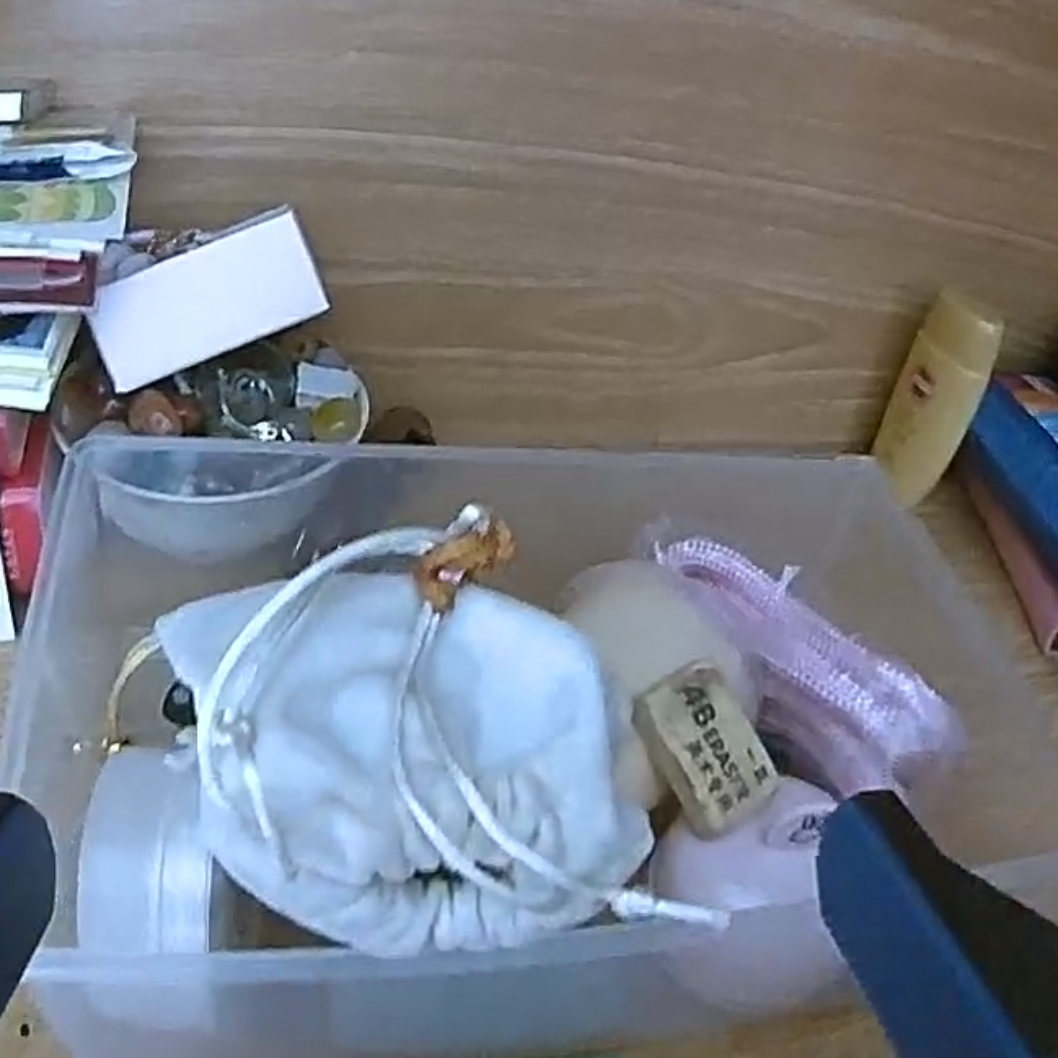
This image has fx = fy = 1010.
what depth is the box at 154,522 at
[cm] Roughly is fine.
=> Around 30 cm
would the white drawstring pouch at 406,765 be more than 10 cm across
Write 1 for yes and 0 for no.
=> 0
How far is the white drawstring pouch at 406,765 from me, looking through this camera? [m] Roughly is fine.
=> Around 0.16 m
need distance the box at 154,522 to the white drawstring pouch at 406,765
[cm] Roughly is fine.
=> Around 17 cm
